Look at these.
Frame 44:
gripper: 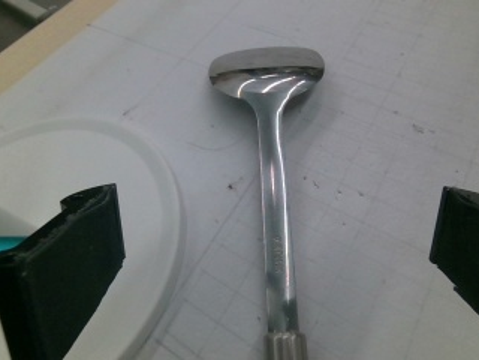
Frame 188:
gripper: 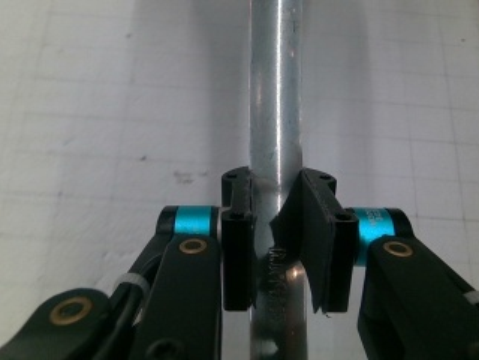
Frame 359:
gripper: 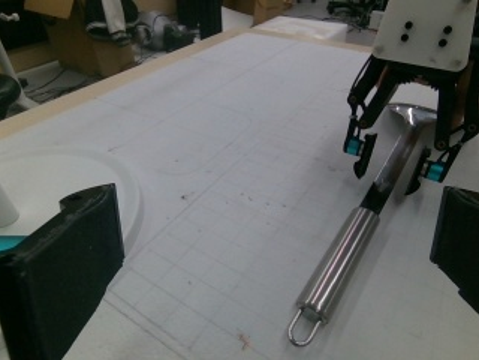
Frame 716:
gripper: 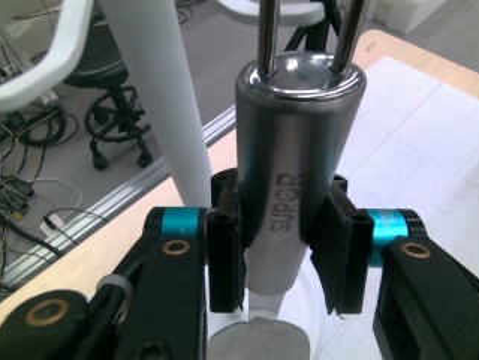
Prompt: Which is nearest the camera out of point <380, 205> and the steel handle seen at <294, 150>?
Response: The steel handle seen at <294, 150>

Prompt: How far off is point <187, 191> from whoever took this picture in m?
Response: Roughly 0.249 m

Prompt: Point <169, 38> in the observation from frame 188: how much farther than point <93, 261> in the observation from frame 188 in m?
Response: Roughly 0.031 m

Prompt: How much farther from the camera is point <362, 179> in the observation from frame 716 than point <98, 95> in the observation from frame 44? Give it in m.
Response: 0.229 m

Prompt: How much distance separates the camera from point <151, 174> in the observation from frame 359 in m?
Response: Roughly 0.313 m

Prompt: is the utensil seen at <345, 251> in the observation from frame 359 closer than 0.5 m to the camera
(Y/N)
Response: Y

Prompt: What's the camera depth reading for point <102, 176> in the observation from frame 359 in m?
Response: Roughly 0.297 m

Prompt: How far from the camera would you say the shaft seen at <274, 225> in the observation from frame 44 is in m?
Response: Roughly 0.204 m

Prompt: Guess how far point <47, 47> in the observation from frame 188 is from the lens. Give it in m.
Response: Roughly 0.165 m

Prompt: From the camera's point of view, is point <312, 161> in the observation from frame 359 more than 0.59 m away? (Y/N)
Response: N

